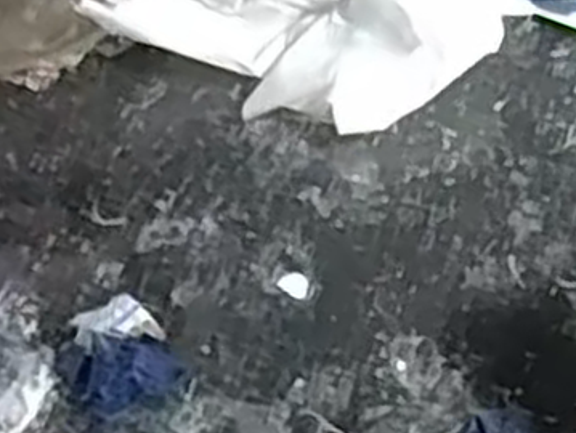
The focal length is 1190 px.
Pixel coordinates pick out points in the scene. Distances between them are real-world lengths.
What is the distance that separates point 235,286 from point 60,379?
0.132ft

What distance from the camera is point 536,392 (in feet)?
0.771

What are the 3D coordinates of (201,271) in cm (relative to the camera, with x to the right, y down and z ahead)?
(-1.9, 1.2, 26.3)

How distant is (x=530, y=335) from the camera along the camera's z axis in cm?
24.3

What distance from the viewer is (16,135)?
29.2 centimetres

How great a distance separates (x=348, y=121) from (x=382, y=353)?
5.5 centimetres

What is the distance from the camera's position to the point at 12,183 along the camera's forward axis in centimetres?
28.3

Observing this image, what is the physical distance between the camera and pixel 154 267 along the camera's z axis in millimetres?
266

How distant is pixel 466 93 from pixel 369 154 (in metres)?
0.029

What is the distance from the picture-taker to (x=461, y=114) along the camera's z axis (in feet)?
0.913

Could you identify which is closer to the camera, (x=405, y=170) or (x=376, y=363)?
(x=376, y=363)

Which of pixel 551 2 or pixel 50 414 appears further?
pixel 551 2

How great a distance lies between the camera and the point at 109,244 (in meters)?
0.271

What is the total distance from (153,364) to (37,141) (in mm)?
72

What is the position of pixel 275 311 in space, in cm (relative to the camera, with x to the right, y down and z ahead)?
(-0.3, 2.0, 25.5)

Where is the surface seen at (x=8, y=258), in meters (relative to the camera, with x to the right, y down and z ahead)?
(-0.061, 0.009, 0.271)

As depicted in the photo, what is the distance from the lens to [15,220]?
10.88 inches

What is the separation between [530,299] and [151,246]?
0.084 meters

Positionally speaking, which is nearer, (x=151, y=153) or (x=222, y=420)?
(x=222, y=420)

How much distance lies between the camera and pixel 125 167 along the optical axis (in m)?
0.282
